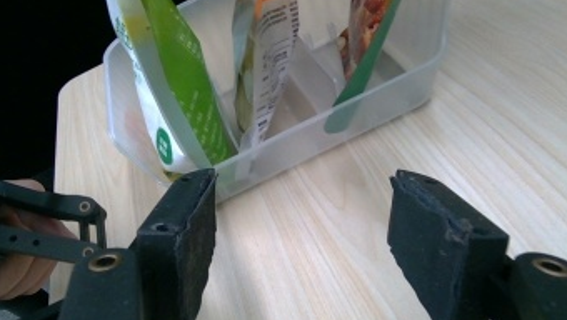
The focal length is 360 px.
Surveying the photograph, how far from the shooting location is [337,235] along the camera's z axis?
24.7 centimetres

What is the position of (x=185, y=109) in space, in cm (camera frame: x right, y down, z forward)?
(-6.1, -3.2, 22.6)

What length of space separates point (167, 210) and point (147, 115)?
18.6 centimetres

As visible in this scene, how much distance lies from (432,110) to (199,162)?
0.601 ft

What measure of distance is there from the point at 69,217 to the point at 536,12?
0.385 m

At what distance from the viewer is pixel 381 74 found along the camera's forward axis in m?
0.324

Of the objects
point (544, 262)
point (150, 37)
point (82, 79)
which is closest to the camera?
point (544, 262)

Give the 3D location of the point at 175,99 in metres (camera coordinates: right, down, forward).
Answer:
(-0.065, -0.037, 0.217)

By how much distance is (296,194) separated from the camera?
27.5 centimetres

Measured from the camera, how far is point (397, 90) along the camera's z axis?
257 mm

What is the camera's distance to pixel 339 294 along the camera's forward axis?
0.735ft

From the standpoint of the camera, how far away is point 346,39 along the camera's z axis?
355 millimetres

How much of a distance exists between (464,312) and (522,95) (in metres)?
0.256

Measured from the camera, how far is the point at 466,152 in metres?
0.259

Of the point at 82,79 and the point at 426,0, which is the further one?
the point at 82,79

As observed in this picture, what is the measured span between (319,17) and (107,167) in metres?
0.251

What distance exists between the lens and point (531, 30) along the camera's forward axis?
1.017 feet

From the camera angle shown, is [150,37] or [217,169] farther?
[217,169]

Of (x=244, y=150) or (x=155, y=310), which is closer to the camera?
(x=155, y=310)

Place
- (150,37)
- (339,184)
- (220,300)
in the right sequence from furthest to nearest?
(339,184), (220,300), (150,37)

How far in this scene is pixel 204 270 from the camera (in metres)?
0.085

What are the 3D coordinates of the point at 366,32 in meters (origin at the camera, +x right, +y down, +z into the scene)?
(0.054, -0.084, 0.243)

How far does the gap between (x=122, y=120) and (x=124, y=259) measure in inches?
8.17
